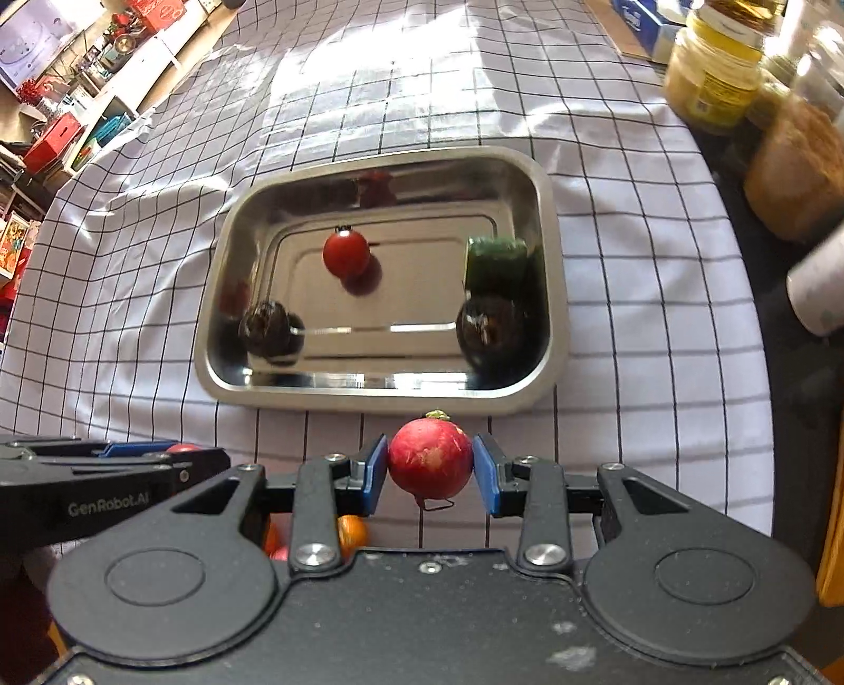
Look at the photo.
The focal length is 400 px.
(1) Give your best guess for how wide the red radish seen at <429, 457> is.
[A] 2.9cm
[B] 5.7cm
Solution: A
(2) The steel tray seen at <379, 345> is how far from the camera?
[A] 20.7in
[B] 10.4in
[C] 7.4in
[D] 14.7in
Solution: B
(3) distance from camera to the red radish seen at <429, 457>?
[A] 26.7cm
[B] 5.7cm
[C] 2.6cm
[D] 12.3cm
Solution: D
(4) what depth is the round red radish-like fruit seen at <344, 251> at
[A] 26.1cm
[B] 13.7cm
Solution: A
